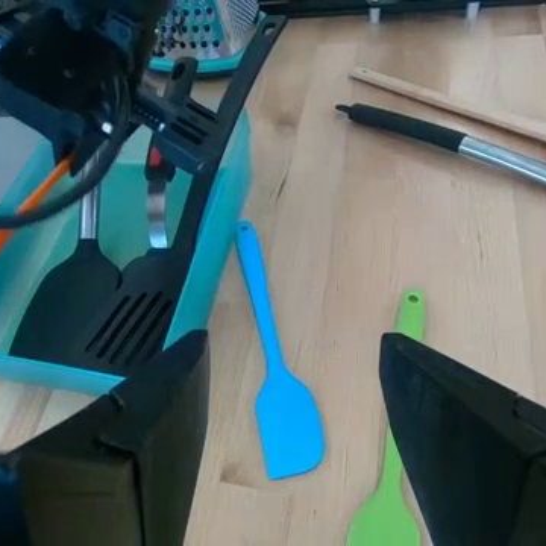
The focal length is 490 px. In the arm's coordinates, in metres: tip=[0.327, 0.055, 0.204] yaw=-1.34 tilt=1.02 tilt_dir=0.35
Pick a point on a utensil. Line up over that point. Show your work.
Utensil: pixel (288, 416)
Where the gripper would land: (341, 528)
Offset right in the image ≈ -0.028 m
Offset up in the image ≈ 0.066 m
Image right, in the arm's axes = (cos(yaw), sin(yaw)) = (cos(-1.34), sin(-1.34)) = (0.229, -0.973)
Image up, in the arm's axes = (-sin(yaw), cos(yaw)) = (0.973, 0.229)
Move = offset right × image right + offset up × image up = -0.028 × (0.229, -0.973) + 0.066 × (0.973, 0.229) = (0.058, 0.042) m
Goal = tip + move = (0.327, 0.055) + (0.058, 0.042) = (0.385, 0.097) m
Length of the move = √(0.058² + 0.042²) = 0.072 m
Lined up before the move (within 0.02 m)? 0.072 ≥ 0.02, so no
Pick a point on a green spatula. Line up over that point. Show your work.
Green spatula: pixel (382, 524)
Where the gripper would land: (341, 528)
Offset right in the image ≈ 0.023 m
Offset up in the image ≈ 0.001 m
Image right, in the arm's axes = (cos(yaw), sin(yaw)) = (cos(-1.34), sin(-1.34)) = (0.229, -0.973)
Image up, in the arm's axes = (-sin(yaw), cos(yaw)) = (0.973, 0.229)
Move = offset right × image right + offset up × image up = 0.023 × (0.229, -0.973) + 0.001 × (0.973, 0.229) = (0.006, -0.022) m
Goal = tip + move = (0.327, 0.055) + (0.006, -0.022) = (0.333, 0.033) m
Length of the move = √(0.006² + (-0.022)²) = 0.023 m
Lined up before the move (within 0.02 m)? 0.023 ≥ 0.02, so no
